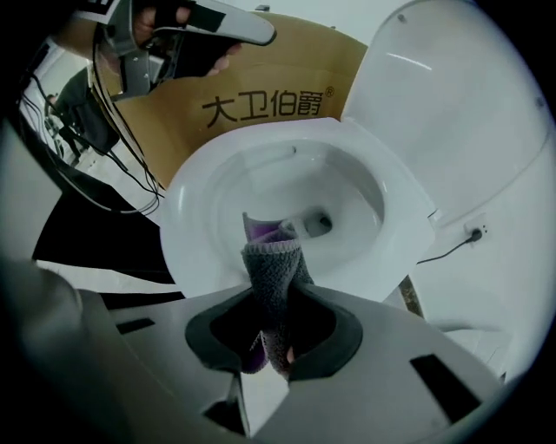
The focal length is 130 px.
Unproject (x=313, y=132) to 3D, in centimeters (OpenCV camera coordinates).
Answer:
(7.5, -19.0, 24.7)

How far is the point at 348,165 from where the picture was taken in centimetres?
26.4

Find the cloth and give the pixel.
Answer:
[274,278]

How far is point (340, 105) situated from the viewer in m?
0.318

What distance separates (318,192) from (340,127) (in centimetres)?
18.3

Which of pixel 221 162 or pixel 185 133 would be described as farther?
pixel 185 133

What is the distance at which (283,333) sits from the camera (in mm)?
94

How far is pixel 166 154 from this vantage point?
276mm

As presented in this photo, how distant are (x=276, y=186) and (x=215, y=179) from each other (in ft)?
0.545

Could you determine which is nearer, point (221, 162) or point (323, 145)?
point (221, 162)

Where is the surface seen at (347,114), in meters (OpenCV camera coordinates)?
(0.173, -0.269, 0.255)

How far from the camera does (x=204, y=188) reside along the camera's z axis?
20.4 centimetres

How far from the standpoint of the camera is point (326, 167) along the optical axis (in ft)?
1.053

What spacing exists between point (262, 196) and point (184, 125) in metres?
0.277

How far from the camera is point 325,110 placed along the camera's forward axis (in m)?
0.341

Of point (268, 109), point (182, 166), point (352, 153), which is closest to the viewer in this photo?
point (182, 166)

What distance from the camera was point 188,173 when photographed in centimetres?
19.0

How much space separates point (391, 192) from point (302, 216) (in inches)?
9.92
